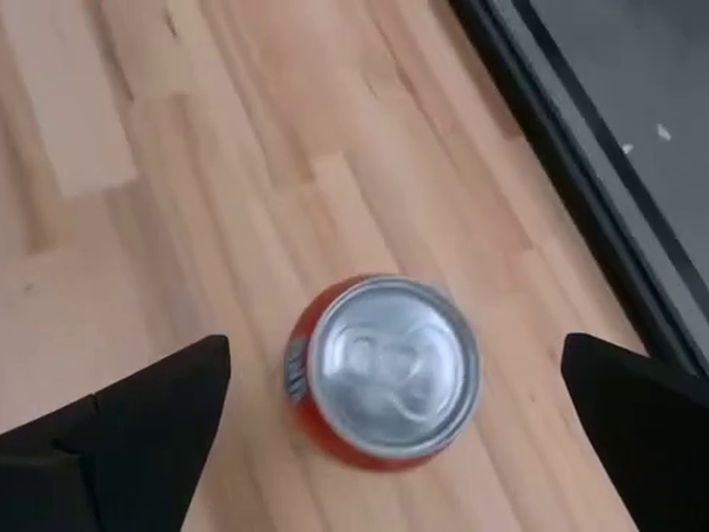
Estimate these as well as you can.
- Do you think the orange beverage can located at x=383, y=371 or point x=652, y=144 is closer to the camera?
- The orange beverage can located at x=383, y=371 is closer to the camera.
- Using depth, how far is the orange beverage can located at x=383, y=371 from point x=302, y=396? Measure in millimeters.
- I'd say 26 mm.
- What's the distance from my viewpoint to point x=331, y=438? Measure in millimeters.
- It's about 141 mm away.
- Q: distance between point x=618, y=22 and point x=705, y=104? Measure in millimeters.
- roughly 409 mm
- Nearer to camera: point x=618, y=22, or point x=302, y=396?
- Point x=302, y=396, I think.
